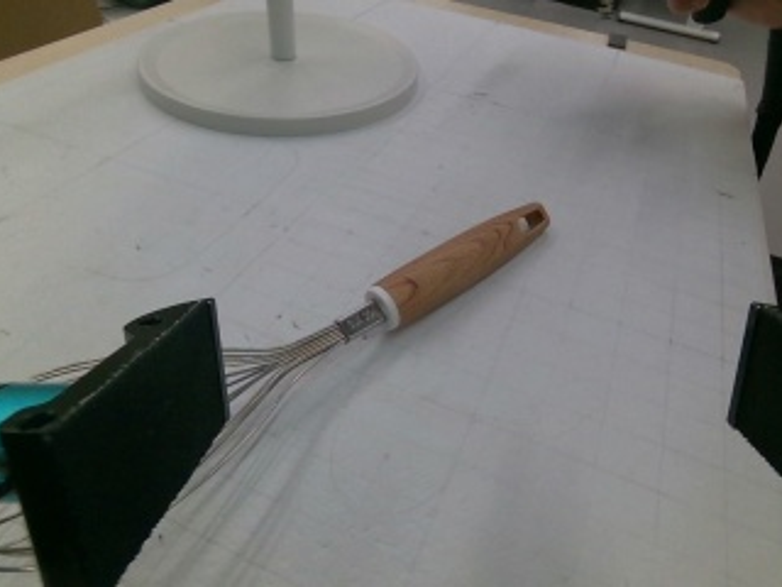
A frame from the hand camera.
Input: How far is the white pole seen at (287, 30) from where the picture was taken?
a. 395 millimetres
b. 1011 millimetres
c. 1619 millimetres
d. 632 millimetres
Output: a
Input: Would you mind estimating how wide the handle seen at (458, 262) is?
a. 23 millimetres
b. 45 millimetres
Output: a
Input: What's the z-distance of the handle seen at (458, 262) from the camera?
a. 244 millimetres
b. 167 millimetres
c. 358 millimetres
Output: a
